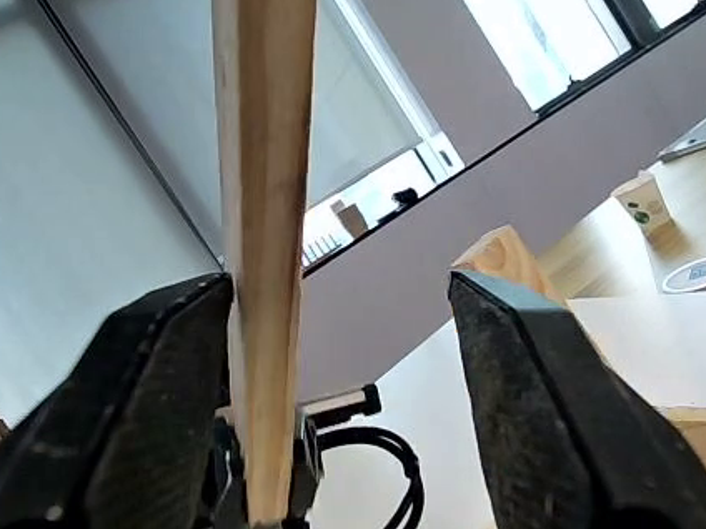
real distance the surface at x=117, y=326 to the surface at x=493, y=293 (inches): 2.3
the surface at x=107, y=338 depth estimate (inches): 2.7
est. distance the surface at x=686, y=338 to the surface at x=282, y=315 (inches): 21.5
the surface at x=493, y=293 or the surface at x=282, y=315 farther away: surface at x=282, y=315
